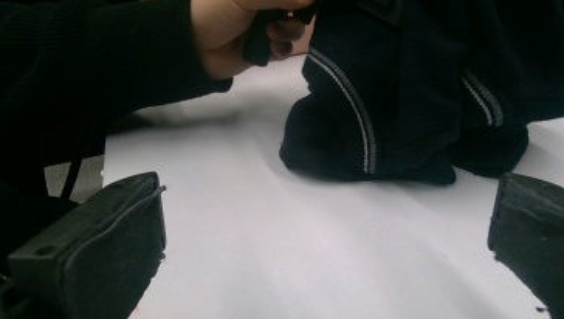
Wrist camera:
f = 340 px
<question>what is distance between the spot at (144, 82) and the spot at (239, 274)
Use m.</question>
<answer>Roughly 0.199 meters in a straight line.</answer>
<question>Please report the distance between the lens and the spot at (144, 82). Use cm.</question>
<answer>30.0 centimeters, roughly.</answer>
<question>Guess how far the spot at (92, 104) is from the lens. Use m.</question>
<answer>Somewhere near 0.312 meters.</answer>
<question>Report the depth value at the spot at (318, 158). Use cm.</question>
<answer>Its depth is about 24.8 centimeters.</answer>
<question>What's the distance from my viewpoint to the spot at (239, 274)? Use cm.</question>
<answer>I'd estimate 18.5 centimeters.</answer>
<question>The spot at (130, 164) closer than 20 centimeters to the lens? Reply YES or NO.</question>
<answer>NO.</answer>
